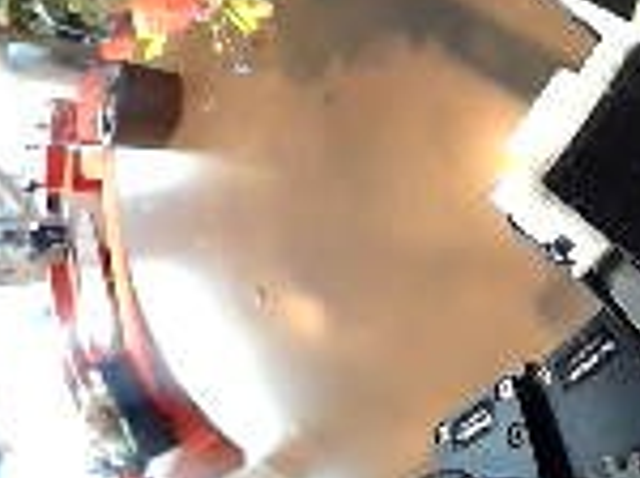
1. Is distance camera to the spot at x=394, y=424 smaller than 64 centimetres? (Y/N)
Y
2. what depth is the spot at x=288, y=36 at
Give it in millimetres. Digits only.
281
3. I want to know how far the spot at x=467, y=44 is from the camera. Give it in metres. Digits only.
0.175
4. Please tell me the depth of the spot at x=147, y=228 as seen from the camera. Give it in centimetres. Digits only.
53.0
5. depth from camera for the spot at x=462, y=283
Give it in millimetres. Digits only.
207
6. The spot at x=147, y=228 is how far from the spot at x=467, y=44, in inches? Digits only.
21.1
